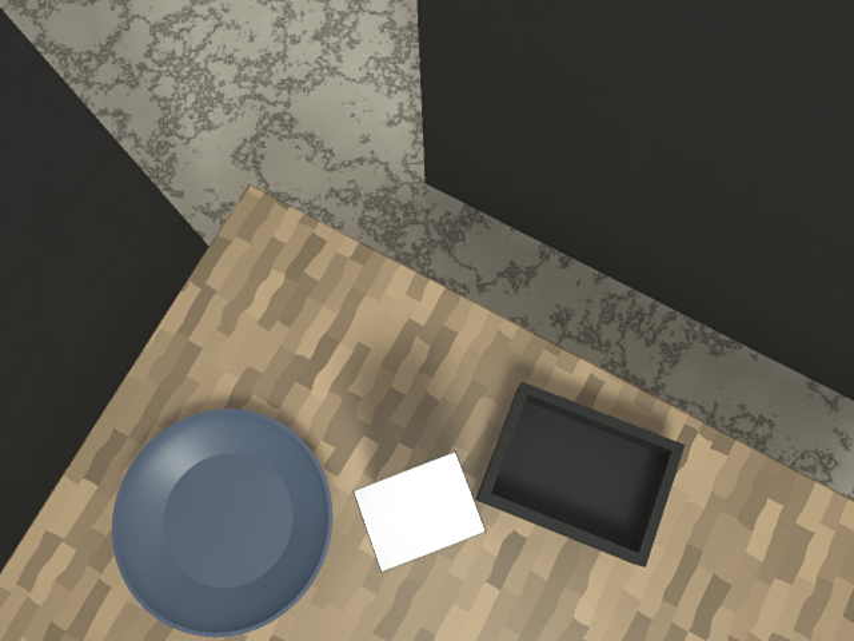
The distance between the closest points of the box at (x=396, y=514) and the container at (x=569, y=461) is 0.9 centimeters.
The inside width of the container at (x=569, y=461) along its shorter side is 8.4 centimeters.
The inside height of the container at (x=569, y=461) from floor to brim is 3.4 centimeters.
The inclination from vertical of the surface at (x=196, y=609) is 63 degrees.
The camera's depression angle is 77 degrees.
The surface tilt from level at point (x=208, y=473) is 0 degrees.
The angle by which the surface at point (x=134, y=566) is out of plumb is 58 degrees.
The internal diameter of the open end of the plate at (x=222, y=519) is 17.3 centimeters.
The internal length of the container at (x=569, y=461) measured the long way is 12.2 centimeters.
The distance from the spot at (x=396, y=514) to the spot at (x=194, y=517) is 24.9 centimeters.
